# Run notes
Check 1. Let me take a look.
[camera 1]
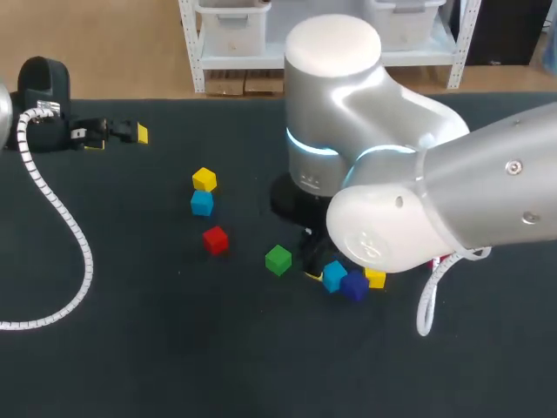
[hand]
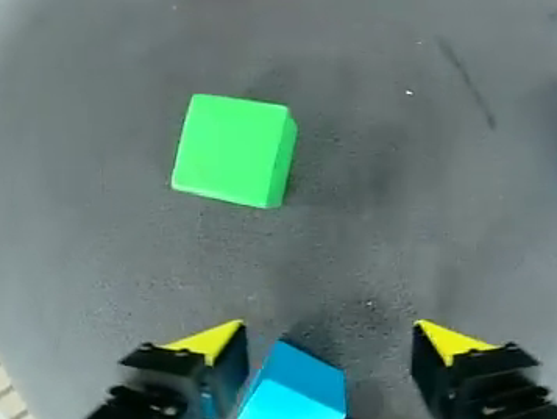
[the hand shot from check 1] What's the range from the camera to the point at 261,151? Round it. 9 cm
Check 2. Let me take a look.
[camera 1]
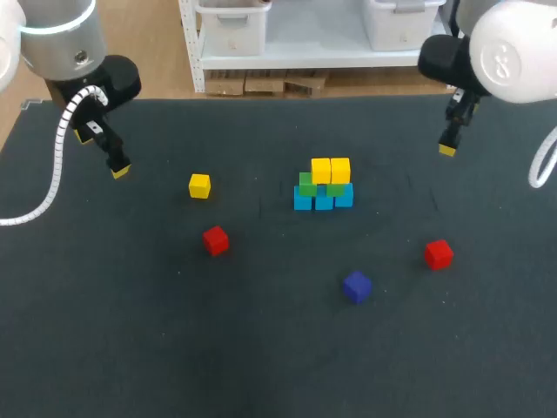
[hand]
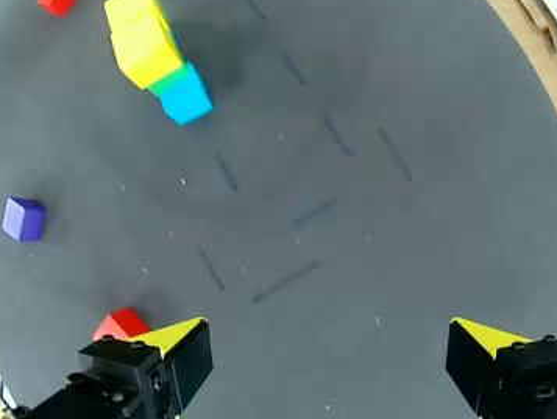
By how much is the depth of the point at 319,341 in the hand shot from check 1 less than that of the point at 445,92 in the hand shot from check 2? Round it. 11 cm
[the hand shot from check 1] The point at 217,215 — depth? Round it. 12 cm
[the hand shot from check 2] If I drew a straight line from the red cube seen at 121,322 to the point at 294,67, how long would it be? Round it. 23 cm
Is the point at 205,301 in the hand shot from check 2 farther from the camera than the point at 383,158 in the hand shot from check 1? yes
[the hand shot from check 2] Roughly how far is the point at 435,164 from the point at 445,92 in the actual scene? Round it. 6 cm
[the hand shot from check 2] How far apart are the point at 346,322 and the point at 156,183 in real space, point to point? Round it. 18 cm
